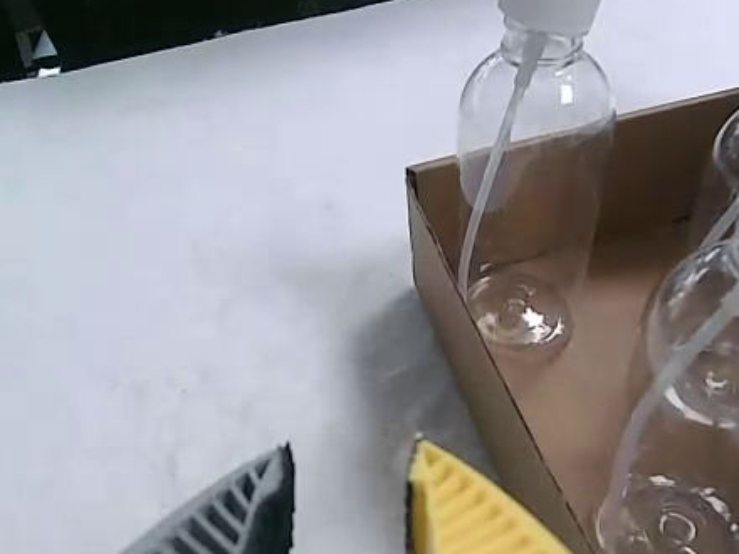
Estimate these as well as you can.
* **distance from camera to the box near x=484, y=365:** 8 inches
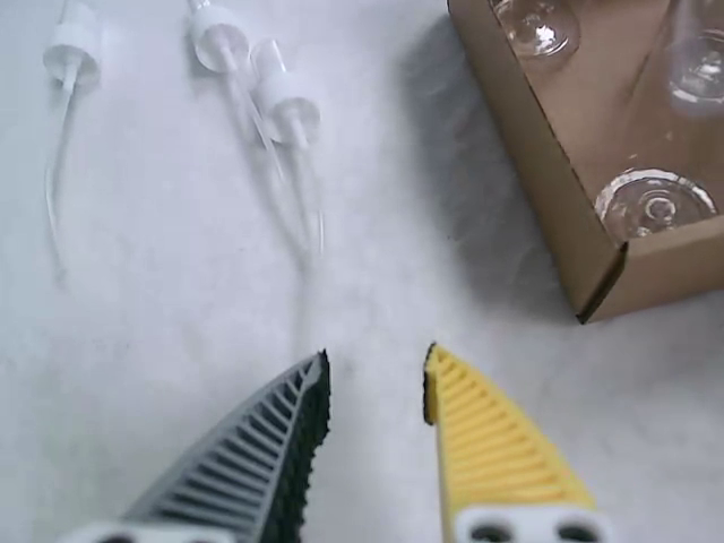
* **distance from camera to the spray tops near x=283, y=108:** 8 inches
